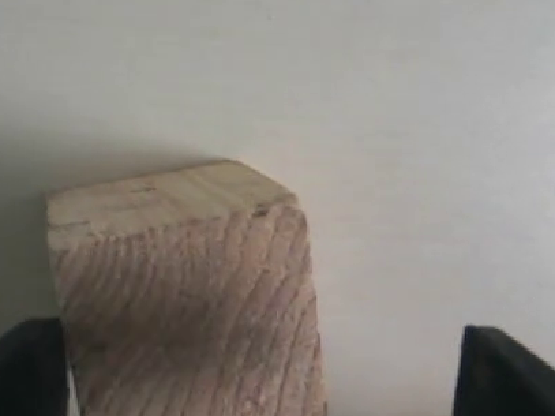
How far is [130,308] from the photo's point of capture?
12.2cm

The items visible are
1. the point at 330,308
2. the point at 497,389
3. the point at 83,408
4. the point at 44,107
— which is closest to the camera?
the point at 497,389

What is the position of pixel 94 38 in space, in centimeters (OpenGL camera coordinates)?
(-4.3, 4.0, -15.6)

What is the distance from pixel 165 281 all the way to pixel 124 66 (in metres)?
0.062

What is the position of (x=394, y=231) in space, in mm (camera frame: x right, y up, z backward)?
(34, -7, -195)

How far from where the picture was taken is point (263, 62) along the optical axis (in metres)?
0.171

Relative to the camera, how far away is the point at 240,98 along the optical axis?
0.171 metres

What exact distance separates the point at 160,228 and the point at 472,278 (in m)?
0.120

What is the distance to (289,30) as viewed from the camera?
0.562 feet

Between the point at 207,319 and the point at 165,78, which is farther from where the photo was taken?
the point at 165,78

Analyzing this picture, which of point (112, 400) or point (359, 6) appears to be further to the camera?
point (359, 6)

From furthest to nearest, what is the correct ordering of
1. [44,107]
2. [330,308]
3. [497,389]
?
[330,308], [44,107], [497,389]

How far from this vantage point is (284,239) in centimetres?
12.9

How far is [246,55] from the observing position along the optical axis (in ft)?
0.554

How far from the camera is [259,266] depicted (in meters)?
0.129

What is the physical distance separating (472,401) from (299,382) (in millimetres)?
37

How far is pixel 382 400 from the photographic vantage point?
8.19 inches

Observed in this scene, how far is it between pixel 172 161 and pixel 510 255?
0.111m

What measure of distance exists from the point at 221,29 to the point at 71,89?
0.039 m

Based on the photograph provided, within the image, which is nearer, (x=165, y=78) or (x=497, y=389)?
(x=497, y=389)

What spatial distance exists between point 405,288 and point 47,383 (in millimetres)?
120

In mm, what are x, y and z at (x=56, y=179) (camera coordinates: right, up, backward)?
(-53, 7, -161)

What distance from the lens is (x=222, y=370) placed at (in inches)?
5.16
